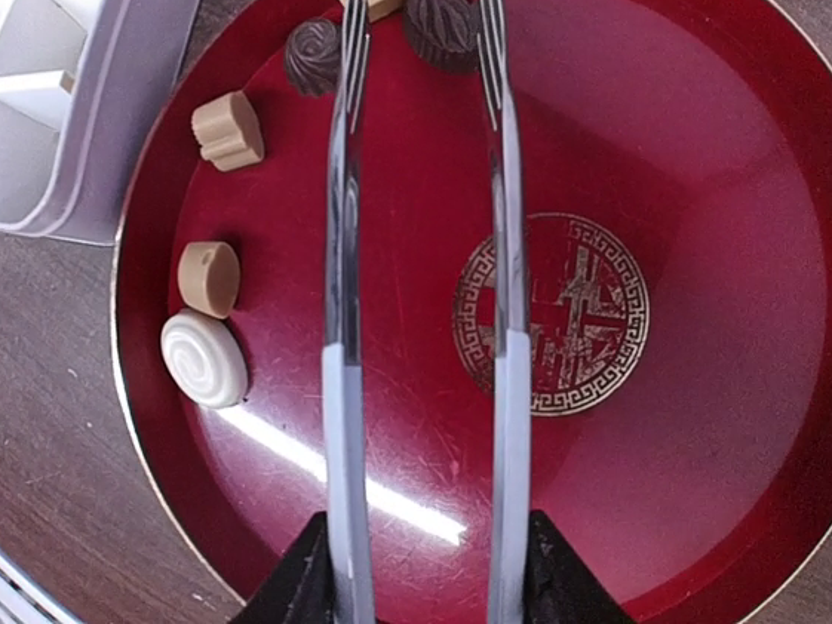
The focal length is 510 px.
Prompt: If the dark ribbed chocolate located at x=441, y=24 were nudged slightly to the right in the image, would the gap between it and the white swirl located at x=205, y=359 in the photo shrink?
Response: No

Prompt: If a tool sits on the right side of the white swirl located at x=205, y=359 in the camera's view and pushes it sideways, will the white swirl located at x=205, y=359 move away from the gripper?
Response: Yes

